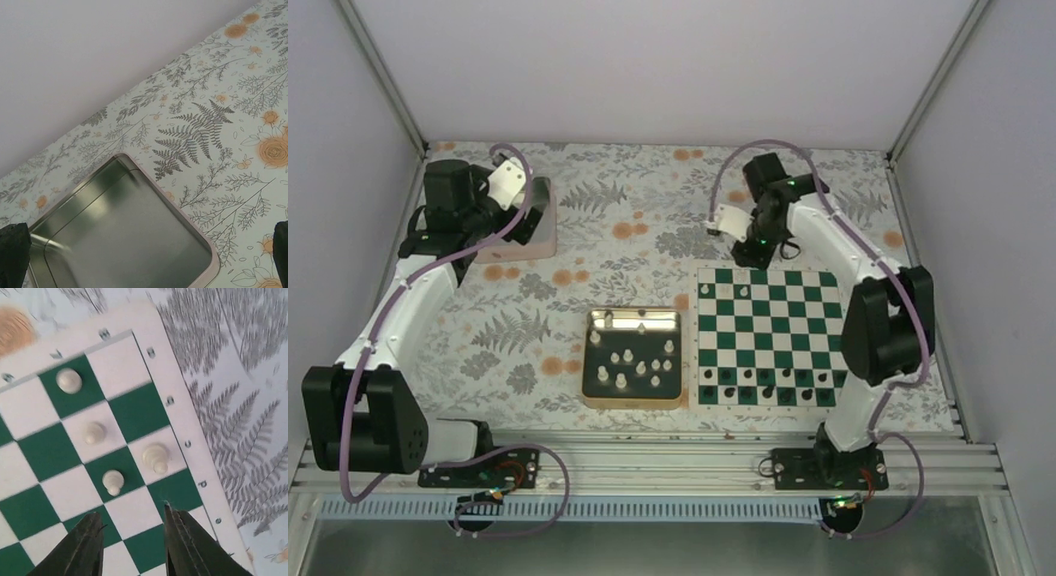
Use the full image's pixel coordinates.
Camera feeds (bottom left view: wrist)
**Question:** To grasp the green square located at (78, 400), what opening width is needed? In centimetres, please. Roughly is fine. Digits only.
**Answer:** 4

